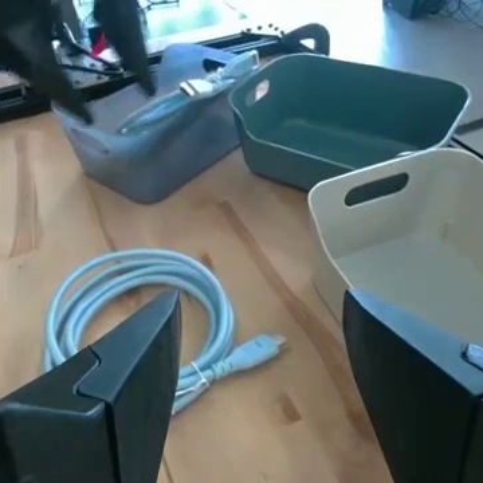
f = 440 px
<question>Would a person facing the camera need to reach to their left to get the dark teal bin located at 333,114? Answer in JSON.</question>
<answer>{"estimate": "yes"}</answer>
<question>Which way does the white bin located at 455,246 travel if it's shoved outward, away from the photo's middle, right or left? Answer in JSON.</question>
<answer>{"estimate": "right"}</answer>
